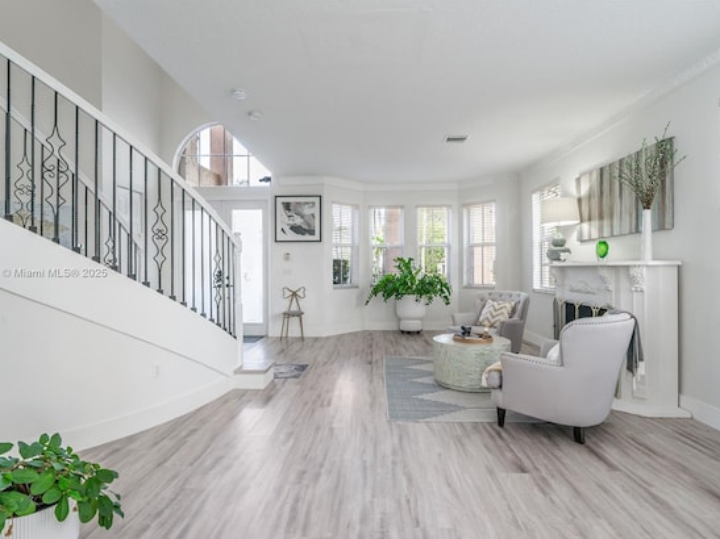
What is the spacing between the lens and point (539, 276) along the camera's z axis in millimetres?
6343

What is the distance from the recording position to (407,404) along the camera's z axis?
3.62m

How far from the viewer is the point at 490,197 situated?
7.24 meters

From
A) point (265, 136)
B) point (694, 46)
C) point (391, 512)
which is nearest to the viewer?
point (391, 512)

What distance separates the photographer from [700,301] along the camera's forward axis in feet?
10.5

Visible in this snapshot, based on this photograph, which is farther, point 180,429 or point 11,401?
point 180,429

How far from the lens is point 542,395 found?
2.85 metres

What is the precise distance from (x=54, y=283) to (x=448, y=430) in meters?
2.80

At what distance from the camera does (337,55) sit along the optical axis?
305 cm

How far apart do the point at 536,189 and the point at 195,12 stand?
524 centimetres

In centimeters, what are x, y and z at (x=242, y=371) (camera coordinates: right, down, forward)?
(-115, 101, 410)

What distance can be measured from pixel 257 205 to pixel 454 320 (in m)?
3.92

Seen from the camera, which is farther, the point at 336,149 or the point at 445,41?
the point at 336,149

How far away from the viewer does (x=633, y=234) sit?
3927mm

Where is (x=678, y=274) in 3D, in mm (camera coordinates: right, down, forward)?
(2602, 39, 3410)

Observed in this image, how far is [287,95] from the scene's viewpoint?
148 inches

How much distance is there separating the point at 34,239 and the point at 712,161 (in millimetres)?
4599

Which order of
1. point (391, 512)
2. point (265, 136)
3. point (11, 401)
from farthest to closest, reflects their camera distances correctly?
point (265, 136)
point (11, 401)
point (391, 512)

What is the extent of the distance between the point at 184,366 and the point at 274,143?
3011 mm

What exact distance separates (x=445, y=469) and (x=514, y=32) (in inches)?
110

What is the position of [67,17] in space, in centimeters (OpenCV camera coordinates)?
(-386, -333, 553)

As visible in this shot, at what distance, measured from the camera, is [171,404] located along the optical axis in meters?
3.29

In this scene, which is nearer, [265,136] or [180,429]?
[180,429]
